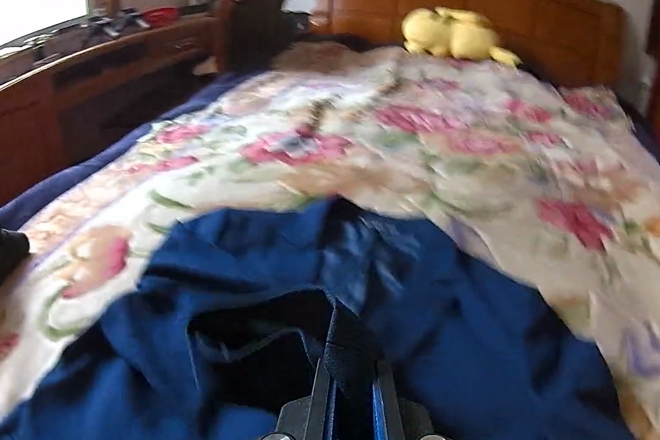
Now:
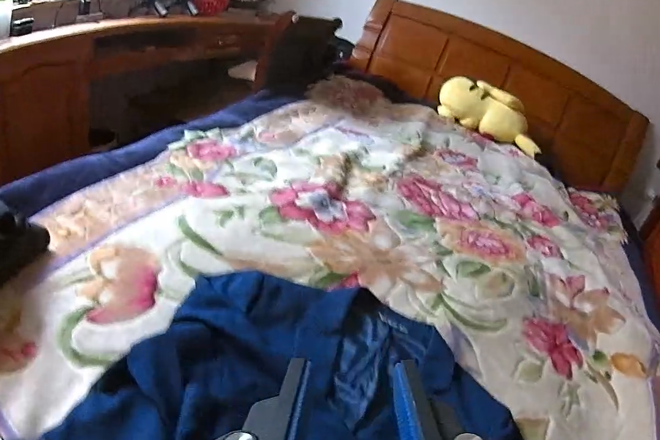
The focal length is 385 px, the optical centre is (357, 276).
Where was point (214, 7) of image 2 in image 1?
[164, 17]
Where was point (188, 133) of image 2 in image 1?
[156, 125]
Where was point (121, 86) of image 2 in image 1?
[92, 117]
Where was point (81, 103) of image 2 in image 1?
[55, 144]
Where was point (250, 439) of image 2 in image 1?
on the gripper
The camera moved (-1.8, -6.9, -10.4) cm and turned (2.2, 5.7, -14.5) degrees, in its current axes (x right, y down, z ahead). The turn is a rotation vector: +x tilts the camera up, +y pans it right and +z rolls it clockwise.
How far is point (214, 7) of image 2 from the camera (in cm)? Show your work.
Match in image 1: (164, 17)
Lens distortion: too large to triangulate
Depth ≈ 135.2 cm
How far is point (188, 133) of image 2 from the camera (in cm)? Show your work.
Match in image 1: (156, 125)
Lens distortion: too large to triangulate
Depth ≈ 79.1 cm
